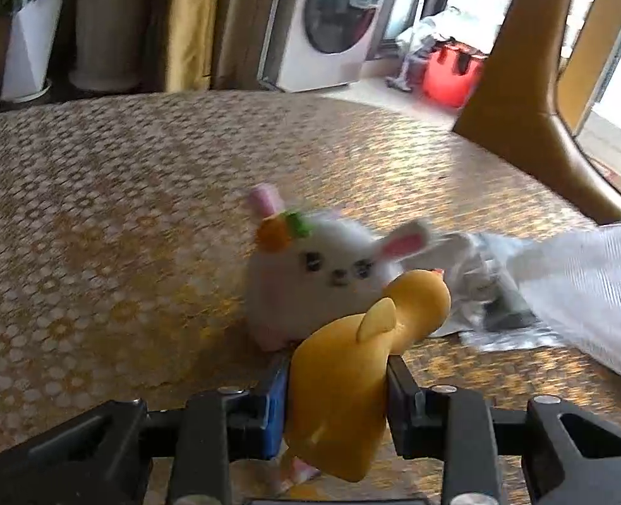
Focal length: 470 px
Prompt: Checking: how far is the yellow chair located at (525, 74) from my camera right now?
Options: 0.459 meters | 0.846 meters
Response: 0.846 meters

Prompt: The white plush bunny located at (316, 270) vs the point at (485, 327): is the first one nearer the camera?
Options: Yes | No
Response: Yes

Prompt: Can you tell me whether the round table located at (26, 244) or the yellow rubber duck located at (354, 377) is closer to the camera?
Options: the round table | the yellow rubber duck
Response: the yellow rubber duck

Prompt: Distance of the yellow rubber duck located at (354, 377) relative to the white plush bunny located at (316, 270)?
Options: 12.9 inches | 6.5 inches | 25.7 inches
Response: 6.5 inches

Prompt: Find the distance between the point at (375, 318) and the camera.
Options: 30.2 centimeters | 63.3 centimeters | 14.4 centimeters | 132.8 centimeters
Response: 14.4 centimeters

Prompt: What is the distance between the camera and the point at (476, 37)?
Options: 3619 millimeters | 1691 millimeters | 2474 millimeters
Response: 2474 millimeters

